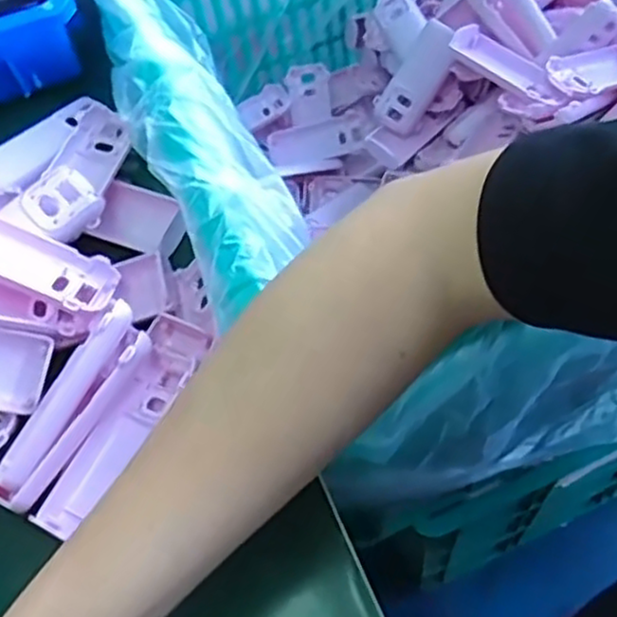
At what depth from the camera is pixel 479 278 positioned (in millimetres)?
278

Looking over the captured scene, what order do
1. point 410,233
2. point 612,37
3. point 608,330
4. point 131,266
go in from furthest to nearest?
point 612,37 > point 131,266 > point 410,233 > point 608,330

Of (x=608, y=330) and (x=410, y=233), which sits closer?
(x=608, y=330)

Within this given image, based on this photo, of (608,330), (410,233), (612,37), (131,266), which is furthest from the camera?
(612,37)

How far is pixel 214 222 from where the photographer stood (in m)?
0.391

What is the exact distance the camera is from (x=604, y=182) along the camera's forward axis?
241 mm

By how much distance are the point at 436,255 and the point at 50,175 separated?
27.7cm

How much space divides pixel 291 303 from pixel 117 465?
6.67 inches

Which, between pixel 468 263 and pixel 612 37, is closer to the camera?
pixel 468 263

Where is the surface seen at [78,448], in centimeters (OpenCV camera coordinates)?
(-11.9, 7.0, 38.9)

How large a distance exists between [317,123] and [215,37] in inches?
5.44

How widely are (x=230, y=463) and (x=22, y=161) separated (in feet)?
1.060

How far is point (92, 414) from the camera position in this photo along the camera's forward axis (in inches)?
15.49

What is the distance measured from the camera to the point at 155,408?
1.325 ft

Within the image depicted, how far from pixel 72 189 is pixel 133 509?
23.7cm

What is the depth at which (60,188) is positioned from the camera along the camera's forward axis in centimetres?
44.5

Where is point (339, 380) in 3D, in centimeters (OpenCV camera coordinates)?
(1.2, 2.6, 28.2)

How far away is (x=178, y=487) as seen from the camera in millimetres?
282

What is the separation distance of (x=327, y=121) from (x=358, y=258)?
1.589ft

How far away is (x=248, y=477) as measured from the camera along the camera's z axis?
28.7 cm

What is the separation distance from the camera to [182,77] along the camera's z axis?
0.454 m

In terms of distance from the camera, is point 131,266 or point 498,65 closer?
point 131,266

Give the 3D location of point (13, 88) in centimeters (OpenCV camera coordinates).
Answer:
(-22.5, -16.9, 53.5)
